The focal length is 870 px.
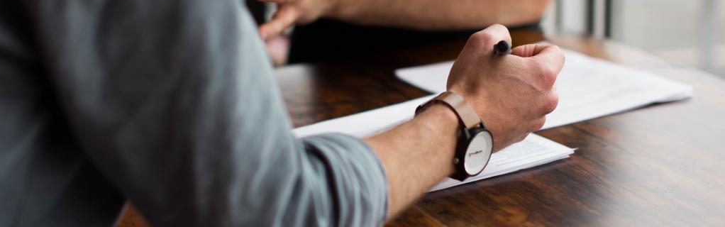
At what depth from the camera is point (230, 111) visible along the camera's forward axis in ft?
2.00

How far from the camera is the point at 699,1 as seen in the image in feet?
19.7

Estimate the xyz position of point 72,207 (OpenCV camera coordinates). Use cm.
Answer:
(-23, 8, 70)

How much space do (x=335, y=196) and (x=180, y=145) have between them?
0.15 meters

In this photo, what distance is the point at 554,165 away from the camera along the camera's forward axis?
1.01m

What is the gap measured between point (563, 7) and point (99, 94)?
351cm

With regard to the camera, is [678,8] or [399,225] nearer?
[399,225]

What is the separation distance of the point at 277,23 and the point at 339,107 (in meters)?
0.24

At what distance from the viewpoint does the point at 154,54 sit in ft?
1.96

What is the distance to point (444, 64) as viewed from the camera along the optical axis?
1.51 metres

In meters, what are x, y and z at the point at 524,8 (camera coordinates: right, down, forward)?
(0.31, -0.20, 1.67)

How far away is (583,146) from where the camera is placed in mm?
1069

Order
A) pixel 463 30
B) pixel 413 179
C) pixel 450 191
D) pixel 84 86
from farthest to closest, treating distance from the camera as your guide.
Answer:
pixel 463 30
pixel 450 191
pixel 413 179
pixel 84 86

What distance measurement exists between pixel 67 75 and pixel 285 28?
2.93 ft

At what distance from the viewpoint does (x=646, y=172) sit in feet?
3.17

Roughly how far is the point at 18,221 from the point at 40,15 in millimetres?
180

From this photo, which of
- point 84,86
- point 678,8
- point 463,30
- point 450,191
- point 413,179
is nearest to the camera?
point 84,86

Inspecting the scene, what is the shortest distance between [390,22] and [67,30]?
3.67 ft

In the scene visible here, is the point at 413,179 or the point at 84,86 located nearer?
the point at 84,86

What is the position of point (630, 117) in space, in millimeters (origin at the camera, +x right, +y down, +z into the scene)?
(359, 5, 1163)

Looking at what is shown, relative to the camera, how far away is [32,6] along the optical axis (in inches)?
22.9

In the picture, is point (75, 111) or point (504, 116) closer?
point (75, 111)

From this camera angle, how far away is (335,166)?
0.72m
